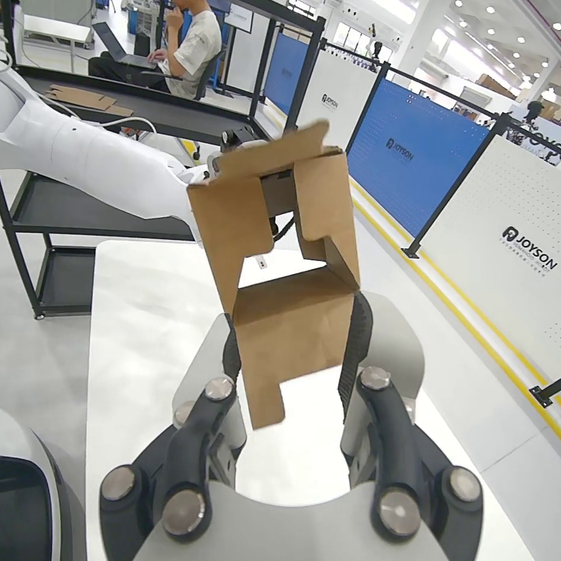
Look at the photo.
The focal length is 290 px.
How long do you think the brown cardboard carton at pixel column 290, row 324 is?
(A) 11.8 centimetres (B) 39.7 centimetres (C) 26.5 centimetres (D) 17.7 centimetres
A
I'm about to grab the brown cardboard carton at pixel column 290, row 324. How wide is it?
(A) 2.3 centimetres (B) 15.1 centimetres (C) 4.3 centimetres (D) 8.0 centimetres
D
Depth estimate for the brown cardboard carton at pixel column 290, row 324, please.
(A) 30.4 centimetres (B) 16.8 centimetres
B
